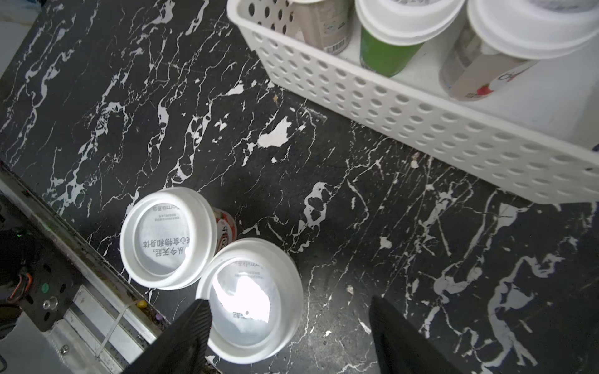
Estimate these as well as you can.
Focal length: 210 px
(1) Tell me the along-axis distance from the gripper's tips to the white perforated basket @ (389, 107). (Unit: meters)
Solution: ~0.098 meters
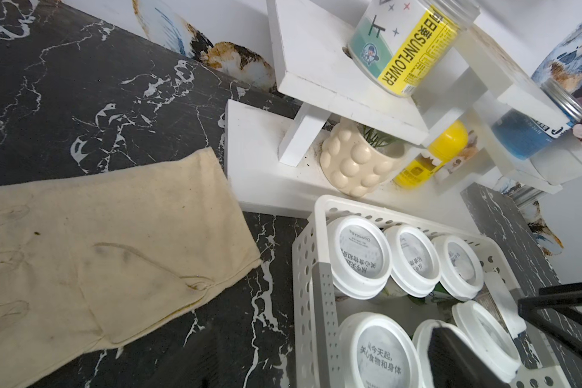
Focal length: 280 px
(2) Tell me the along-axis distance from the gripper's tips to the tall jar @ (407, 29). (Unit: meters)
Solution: ~0.196 meters
